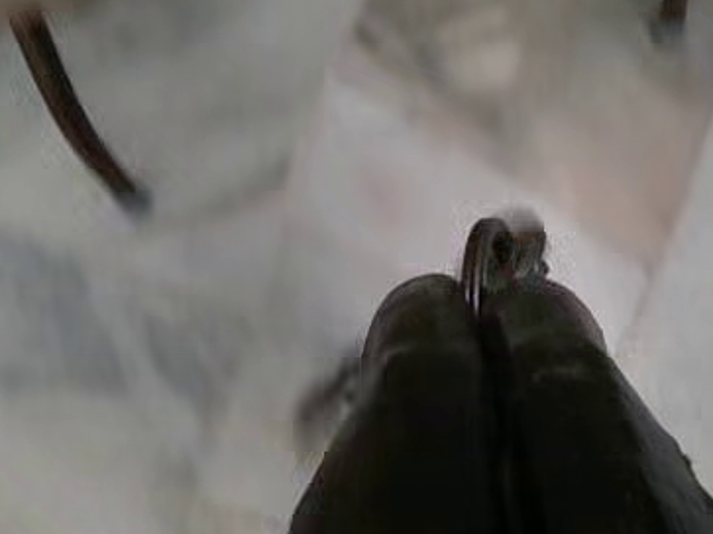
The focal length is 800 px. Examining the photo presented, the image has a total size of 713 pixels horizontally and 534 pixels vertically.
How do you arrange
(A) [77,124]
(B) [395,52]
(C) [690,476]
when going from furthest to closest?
1. (B) [395,52]
2. (A) [77,124]
3. (C) [690,476]

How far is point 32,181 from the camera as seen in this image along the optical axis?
0.726 meters

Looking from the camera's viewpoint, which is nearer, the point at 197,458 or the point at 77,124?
the point at 77,124

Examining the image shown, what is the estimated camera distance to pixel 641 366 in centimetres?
63.8

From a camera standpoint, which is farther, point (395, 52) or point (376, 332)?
point (395, 52)

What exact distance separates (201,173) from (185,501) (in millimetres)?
277

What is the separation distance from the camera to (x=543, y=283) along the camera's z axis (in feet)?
0.285

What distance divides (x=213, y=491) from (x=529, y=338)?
649 millimetres

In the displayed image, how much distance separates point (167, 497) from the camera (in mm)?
689

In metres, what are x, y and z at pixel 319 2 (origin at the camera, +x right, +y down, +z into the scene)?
(-0.032, -0.230, 0.696)

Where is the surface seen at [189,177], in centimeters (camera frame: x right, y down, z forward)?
(-14.2, -7.7, 70.3)

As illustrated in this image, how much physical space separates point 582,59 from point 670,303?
219 mm

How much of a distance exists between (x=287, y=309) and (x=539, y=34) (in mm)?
317

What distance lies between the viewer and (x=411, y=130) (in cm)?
67.6

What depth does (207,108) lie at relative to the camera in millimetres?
705

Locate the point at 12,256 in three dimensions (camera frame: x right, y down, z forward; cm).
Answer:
(-29.5, -1.0, 72.4)

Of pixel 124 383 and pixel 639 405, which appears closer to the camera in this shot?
pixel 639 405

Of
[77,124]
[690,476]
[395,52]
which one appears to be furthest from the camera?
[395,52]

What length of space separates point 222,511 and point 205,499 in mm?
18

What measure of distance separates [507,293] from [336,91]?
24.55 inches

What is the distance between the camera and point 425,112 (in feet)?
2.214

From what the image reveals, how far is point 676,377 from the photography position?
24.99 inches

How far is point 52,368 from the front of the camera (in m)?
0.712
